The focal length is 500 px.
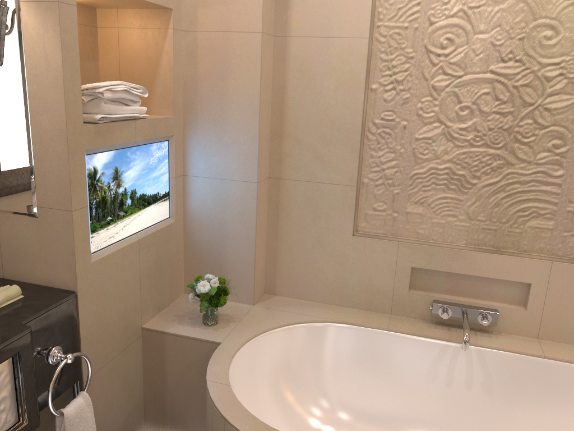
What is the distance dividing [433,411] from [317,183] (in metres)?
1.11

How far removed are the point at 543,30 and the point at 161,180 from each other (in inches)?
66.0

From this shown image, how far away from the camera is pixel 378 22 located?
6.91 feet

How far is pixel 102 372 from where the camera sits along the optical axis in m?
1.90

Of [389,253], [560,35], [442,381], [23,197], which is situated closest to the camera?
[23,197]

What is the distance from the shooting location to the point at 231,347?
200cm

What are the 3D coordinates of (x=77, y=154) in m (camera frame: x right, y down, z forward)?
(-0.68, -0.20, 1.62)

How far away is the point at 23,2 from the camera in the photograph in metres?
1.50

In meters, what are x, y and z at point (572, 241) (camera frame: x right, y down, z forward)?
(1.20, 0.11, 2.09)

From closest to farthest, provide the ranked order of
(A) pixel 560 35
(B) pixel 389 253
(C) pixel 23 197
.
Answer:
(C) pixel 23 197 → (A) pixel 560 35 → (B) pixel 389 253

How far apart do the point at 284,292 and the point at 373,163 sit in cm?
78

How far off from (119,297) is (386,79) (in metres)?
1.43

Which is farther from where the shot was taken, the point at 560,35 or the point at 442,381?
the point at 442,381

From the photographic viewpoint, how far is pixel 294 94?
225 centimetres

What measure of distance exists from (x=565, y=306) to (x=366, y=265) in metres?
0.86

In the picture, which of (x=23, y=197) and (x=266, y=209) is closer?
(x=23, y=197)

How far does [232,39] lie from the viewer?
212cm

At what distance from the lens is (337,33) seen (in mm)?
2137

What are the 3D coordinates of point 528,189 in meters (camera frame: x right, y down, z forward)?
(1.01, -0.11, 2.09)

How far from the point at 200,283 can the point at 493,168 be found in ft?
4.38

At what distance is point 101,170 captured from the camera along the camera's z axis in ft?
5.85

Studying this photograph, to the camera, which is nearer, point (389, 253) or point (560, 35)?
point (560, 35)

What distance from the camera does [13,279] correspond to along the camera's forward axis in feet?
5.83
